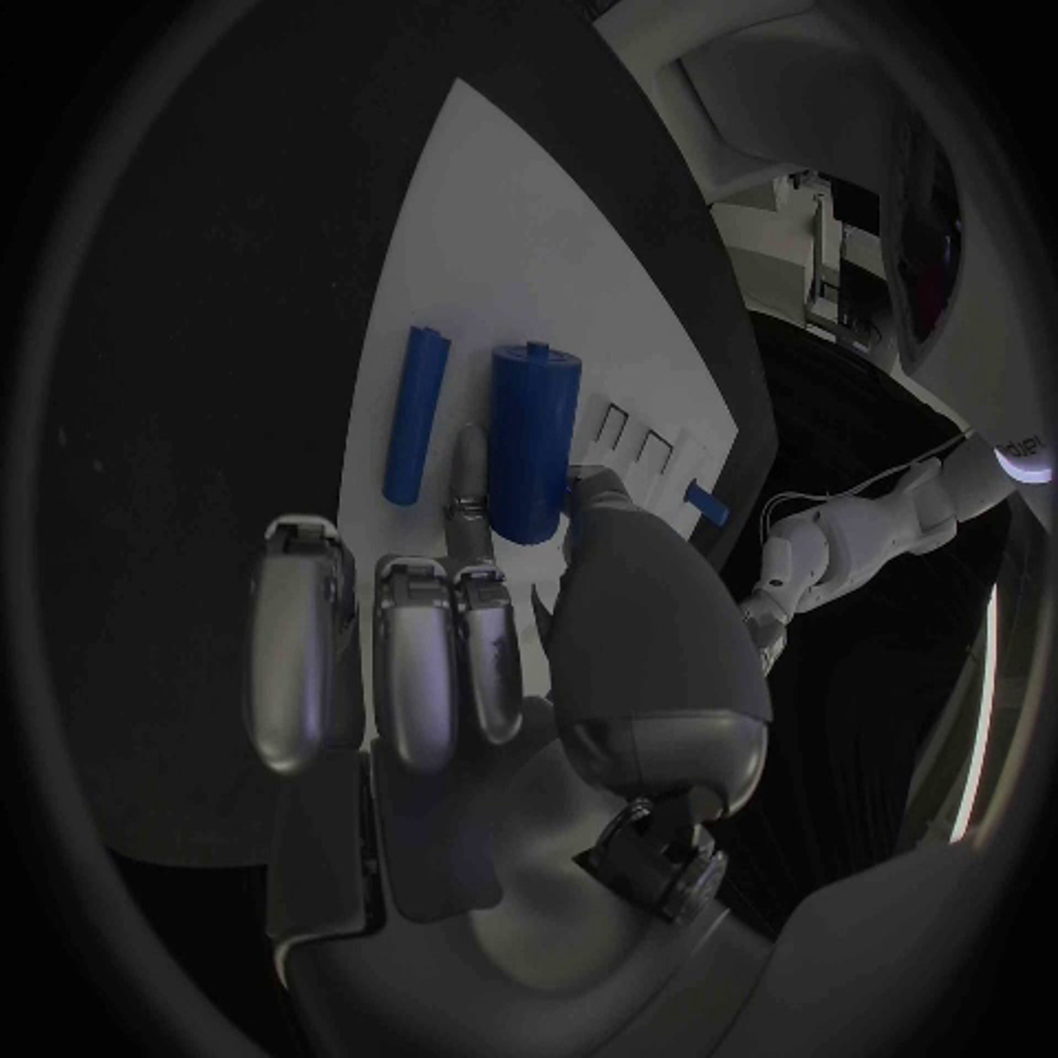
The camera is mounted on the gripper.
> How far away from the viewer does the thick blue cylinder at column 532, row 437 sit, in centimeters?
Close to 10.7 centimeters.
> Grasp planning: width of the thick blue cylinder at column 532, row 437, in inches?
About 1.3 inches across.
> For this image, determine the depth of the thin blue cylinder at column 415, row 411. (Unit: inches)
It's about 3.7 inches away.
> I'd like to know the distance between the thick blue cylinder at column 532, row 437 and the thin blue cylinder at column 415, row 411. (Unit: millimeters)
Estimated: 42 millimeters.
